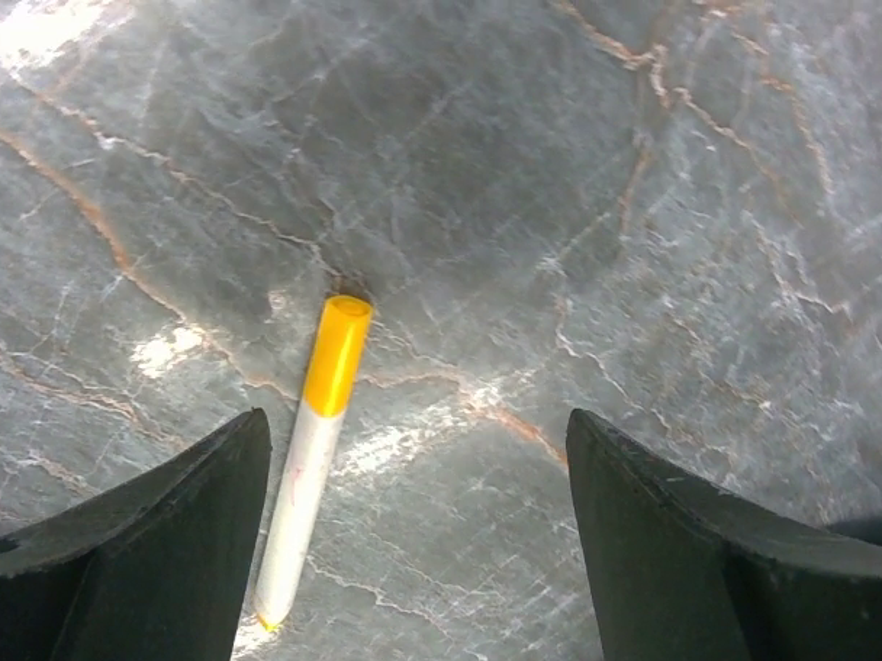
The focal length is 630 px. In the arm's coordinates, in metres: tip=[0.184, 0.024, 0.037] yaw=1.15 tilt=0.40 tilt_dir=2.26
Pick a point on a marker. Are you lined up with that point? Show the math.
Marker: pixel (345, 310)
Where the gripper would land: (398, 363)
Gap right in the image ≈ -0.014 m
Gap up in the image ≈ 0.021 m
Image right, in the arm's axes = (cos(yaw), sin(yaw)) = (cos(1.15), sin(1.15)) = (0.408, 0.913)
Image up, in the arm's axes = (-sin(yaw), cos(yaw)) = (-0.913, 0.408)
Move = gap right × image right + gap up × image up = -0.014 × (0.408, 0.913) + 0.021 × (-0.913, 0.408) = (-0.025, -0.004) m
Target = tip + move = (0.184, 0.024) + (-0.025, -0.004) = (0.159, 0.020) m
Distance to move = √((-0.025)² + (-0.004)²) = 0.025 m
Lined up (within 0.02 m)? 0.025 ≥ 0.02, so no
